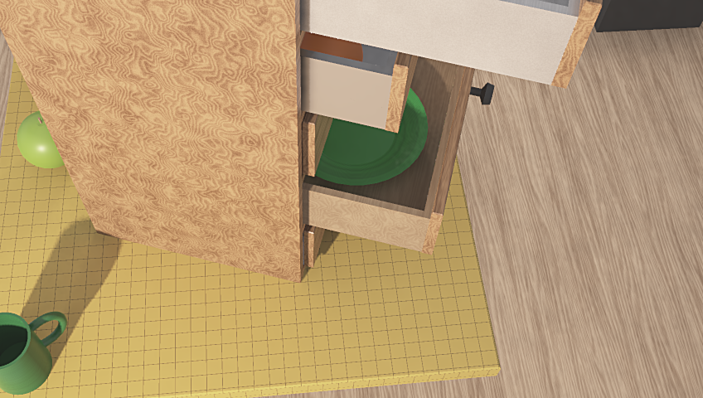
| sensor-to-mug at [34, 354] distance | 89 cm |
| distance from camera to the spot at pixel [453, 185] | 110 cm |
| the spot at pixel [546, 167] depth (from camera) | 222 cm |
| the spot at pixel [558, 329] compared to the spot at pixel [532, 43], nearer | the spot at pixel [532, 43] |
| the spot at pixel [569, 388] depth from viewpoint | 190 cm |
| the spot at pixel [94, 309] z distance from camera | 99 cm |
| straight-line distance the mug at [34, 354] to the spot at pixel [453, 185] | 57 cm |
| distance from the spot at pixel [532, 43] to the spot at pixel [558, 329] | 149 cm |
